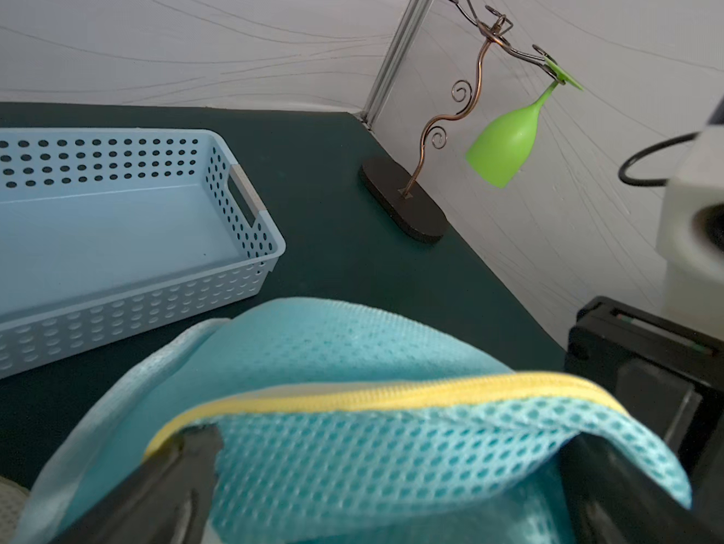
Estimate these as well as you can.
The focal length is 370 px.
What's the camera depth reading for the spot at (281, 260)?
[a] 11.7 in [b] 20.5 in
b
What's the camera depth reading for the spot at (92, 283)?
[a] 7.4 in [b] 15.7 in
b
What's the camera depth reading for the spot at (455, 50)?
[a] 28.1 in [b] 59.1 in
a
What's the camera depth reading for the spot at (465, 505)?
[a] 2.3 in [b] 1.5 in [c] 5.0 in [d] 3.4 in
d
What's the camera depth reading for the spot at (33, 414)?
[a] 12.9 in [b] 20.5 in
a
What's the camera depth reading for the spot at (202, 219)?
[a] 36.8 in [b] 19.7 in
b
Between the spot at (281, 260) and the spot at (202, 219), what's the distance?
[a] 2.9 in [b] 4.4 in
b
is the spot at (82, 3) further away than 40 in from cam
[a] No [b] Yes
a
